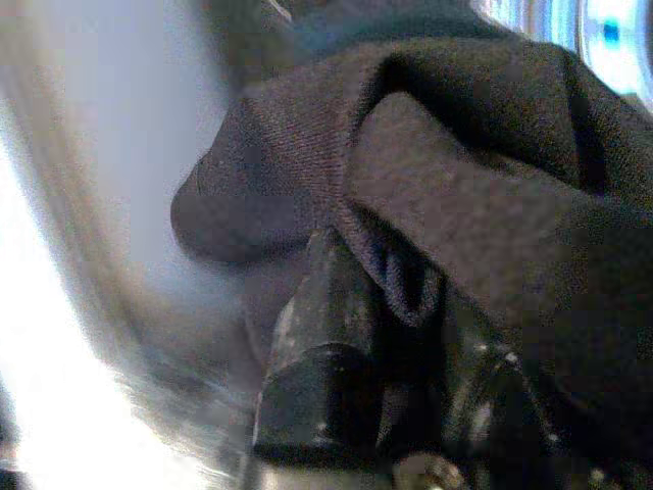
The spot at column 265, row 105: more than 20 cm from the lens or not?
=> Nope
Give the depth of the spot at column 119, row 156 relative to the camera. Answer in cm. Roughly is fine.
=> Around 15 cm
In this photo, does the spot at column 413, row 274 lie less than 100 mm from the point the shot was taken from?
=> Yep
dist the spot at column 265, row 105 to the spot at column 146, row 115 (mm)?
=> Around 97 mm
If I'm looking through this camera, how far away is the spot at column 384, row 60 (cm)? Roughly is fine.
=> Around 6 cm
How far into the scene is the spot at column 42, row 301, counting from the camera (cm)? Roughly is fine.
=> Around 13 cm
